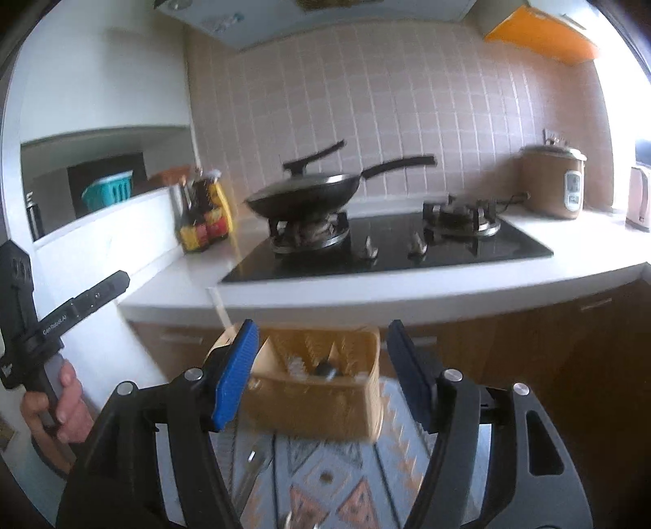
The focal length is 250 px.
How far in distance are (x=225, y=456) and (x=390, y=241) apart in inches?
21.00

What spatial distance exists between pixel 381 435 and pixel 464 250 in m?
0.380

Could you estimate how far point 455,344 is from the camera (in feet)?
1.280

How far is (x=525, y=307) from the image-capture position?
0.321 meters

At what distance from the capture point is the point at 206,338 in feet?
1.595

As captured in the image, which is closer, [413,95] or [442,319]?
[442,319]

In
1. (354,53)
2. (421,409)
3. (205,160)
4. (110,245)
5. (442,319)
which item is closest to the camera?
(421,409)

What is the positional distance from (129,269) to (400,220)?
32.15 inches

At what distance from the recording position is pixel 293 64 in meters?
0.697

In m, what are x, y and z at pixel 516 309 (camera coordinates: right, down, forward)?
(0.322, 0.075, 0.326)

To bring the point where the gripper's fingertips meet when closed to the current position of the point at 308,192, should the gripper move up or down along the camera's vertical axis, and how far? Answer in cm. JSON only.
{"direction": "up", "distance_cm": 18.9}

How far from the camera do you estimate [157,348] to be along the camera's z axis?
0.562m

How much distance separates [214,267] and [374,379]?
0.534 meters

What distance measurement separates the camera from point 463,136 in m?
0.714

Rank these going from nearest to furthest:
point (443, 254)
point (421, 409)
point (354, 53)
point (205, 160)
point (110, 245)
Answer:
1. point (421, 409)
2. point (443, 254)
3. point (110, 245)
4. point (354, 53)
5. point (205, 160)

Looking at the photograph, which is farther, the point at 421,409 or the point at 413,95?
the point at 413,95

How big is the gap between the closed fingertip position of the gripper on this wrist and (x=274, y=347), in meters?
0.196

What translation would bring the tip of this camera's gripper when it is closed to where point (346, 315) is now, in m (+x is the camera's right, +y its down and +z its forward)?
(0.032, 0.041, 0.248)

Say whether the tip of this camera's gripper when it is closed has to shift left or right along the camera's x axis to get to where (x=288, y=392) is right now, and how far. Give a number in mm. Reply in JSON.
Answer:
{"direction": "left", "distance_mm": 36}

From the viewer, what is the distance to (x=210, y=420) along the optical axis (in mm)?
61

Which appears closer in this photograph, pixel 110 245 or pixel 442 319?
pixel 442 319

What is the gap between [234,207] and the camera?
97.5cm

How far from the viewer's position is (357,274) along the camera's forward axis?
450 mm

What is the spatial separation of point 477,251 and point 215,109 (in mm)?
1032

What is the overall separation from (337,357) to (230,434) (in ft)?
0.687

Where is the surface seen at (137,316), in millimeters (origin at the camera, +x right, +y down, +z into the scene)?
(-480, 133, 502)

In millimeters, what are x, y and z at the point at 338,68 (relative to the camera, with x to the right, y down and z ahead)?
(50, -698, 686)
